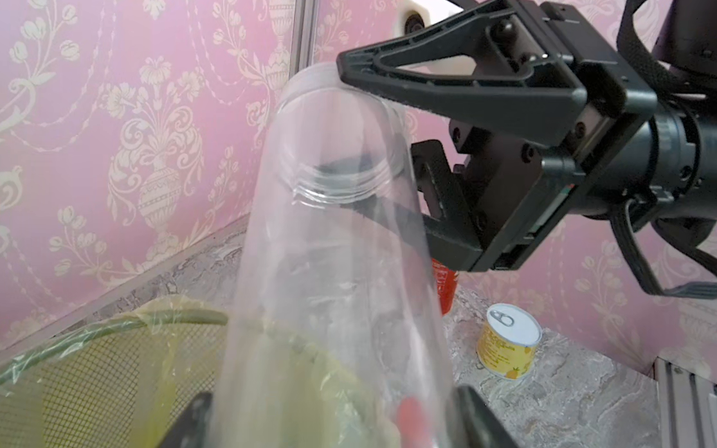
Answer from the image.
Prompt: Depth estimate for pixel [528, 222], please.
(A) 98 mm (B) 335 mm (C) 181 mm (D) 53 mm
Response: C

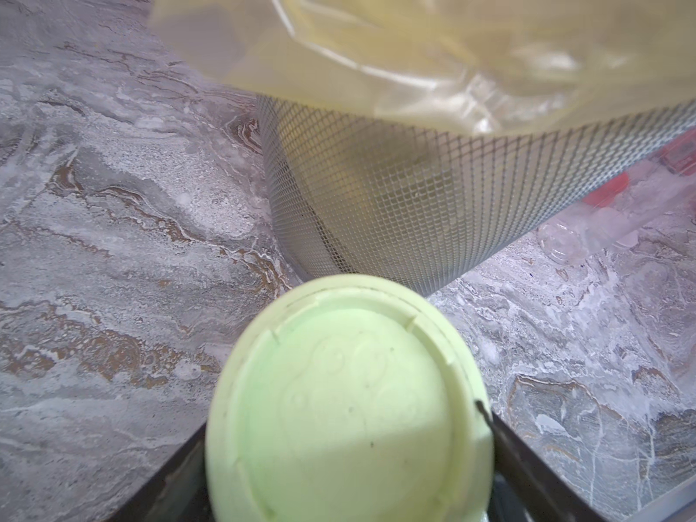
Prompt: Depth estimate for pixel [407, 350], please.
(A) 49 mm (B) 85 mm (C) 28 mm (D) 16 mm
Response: B

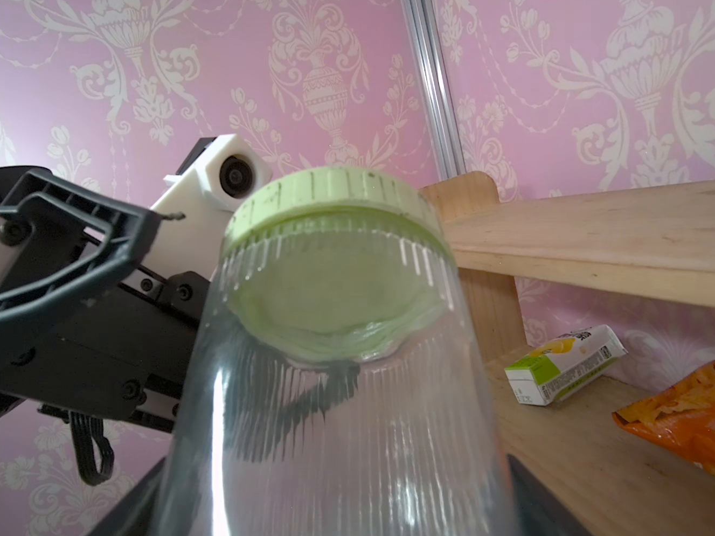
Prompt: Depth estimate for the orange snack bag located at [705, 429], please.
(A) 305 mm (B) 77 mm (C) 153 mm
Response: A

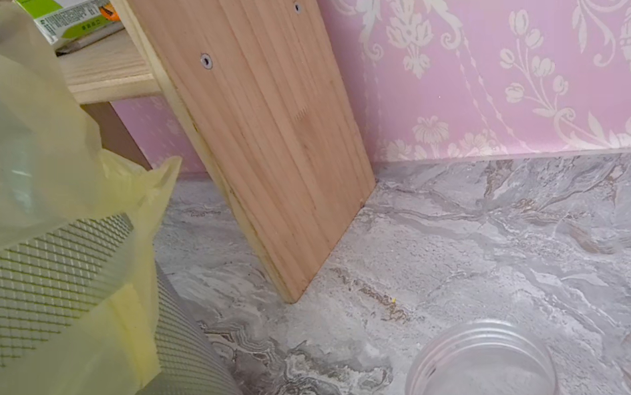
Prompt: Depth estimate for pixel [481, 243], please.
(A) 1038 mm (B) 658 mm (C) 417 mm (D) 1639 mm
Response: C

